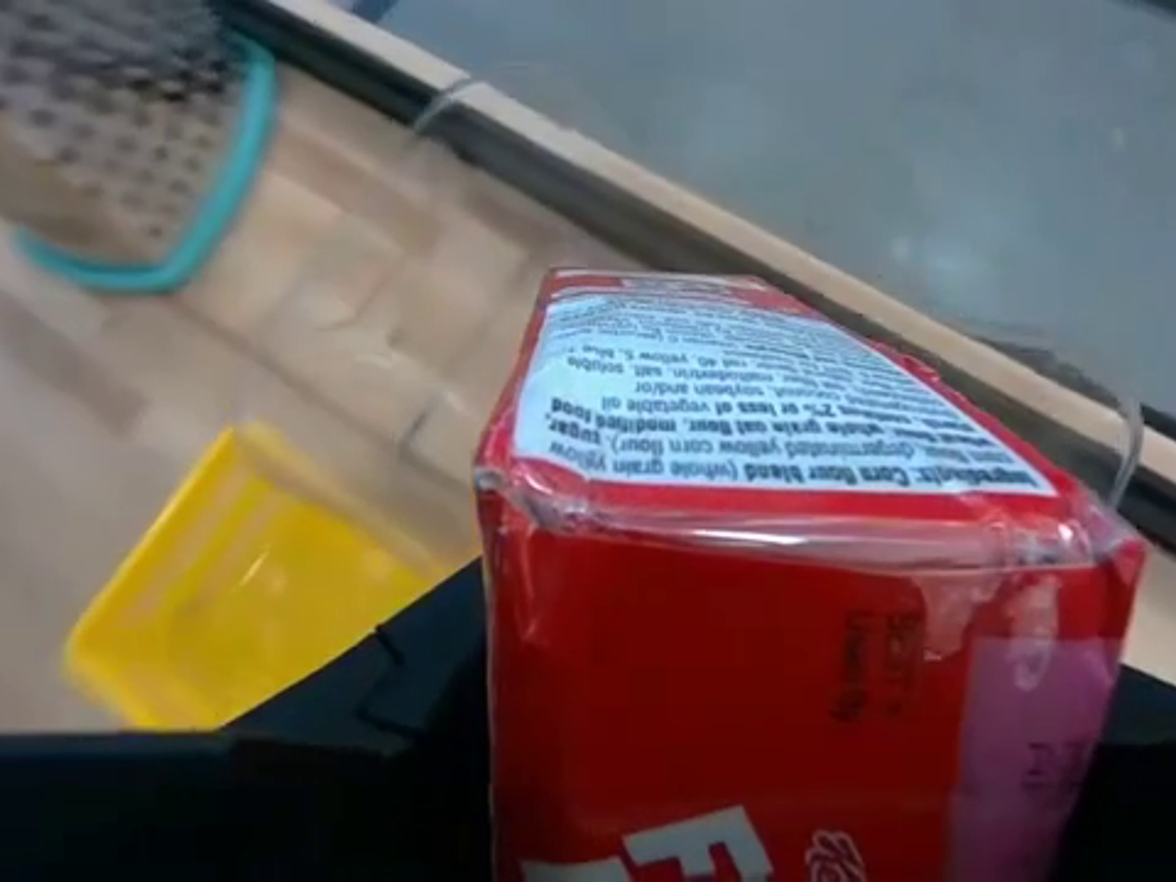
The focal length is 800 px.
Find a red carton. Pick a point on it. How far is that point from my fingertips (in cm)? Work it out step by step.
Where the fingertips would meet: at (697, 578), depth: about 10.9 cm
Red carton: at (809, 579), depth: about 5.1 cm
Forward = object depth - fingertip depth = 5.1 - 10.9 = -5.8 cm
Right of the fingertips: about 0.2 cm
Down from the fingertips: about -1.0 cm
Distance = sqrt(forward^2 + right^2 + down^2) = sqrt((-5.8)^2 + 0.2^2 + (-1.0)^2) = 5.9 cm
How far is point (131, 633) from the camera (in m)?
0.316
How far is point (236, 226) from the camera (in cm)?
40.5
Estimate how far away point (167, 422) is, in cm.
38.2
